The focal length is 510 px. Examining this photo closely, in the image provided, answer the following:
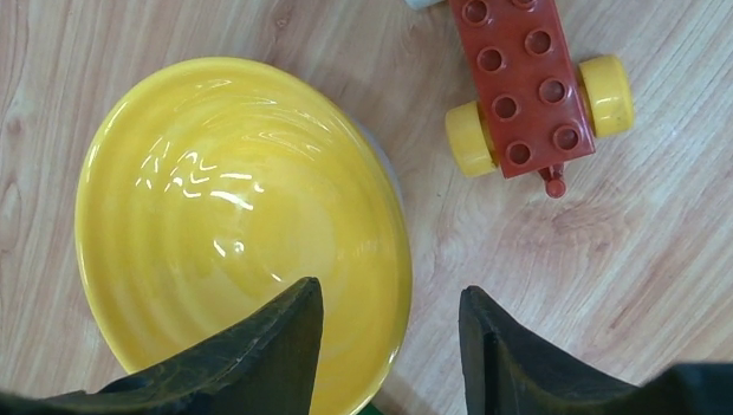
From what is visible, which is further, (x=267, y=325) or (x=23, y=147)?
(x=23, y=147)

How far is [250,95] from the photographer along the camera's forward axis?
0.542 feet

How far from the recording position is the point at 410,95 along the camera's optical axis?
0.21 metres

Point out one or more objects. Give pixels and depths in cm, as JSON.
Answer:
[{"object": "yellow bowl", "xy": [220, 220], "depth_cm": 20.1}]

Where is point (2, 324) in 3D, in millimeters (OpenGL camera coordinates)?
(-217, -71, -318)

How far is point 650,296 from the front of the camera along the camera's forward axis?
195 millimetres

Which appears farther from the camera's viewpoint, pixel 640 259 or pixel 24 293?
pixel 24 293

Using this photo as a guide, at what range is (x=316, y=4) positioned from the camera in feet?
0.69

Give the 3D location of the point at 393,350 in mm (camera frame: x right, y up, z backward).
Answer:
(8, -42, -148)

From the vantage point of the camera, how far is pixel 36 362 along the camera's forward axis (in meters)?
0.32

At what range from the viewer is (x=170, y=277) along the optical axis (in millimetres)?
198

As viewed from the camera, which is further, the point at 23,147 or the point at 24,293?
the point at 24,293

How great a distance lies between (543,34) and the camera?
15.9 centimetres

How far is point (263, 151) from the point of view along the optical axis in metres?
0.19

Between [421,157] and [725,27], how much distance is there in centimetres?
11.7

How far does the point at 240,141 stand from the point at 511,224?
0.11m

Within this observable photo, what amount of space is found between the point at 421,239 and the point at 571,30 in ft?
0.33

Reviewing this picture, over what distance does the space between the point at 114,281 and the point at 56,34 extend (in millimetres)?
134
